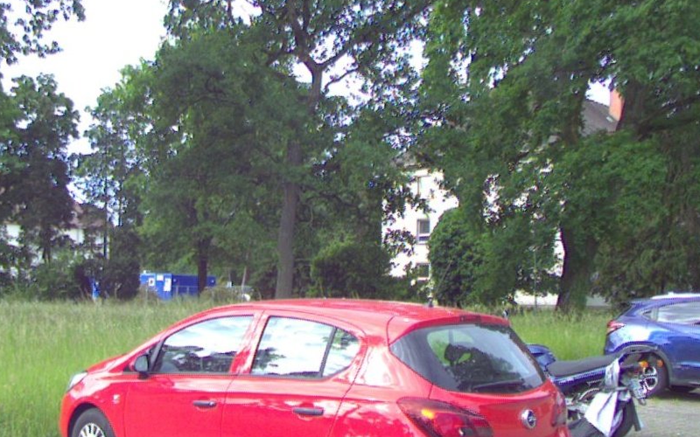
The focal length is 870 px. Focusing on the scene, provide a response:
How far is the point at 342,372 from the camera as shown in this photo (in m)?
5.03

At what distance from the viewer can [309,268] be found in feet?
133

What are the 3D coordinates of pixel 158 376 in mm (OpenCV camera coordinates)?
(-1329, 1059, 5911)

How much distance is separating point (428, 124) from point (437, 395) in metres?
24.0

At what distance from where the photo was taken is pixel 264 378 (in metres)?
5.32

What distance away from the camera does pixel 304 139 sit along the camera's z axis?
104 ft

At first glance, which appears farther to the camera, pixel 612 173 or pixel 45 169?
pixel 45 169

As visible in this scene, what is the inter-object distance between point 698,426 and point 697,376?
119 inches

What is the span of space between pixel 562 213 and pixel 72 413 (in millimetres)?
28255

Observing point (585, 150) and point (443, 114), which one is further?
point (585, 150)

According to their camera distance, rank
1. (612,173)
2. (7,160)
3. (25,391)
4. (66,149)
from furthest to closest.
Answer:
(66,149), (7,160), (612,173), (25,391)

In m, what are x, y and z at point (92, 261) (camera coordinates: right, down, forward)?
(-15.15, 2.39, 49.66)

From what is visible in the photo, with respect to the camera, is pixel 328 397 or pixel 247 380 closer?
pixel 328 397

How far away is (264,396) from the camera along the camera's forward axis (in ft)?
17.3

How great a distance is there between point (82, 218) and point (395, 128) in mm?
24993

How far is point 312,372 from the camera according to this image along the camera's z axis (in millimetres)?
5223

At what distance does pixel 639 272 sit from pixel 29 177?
35.1 meters

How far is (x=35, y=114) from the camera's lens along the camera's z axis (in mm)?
51548

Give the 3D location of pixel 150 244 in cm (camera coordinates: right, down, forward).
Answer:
(-1244, 147, 5328)

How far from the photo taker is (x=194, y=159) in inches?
1124

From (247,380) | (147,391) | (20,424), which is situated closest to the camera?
(247,380)

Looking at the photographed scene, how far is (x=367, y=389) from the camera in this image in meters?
4.87

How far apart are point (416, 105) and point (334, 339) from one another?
80.1ft
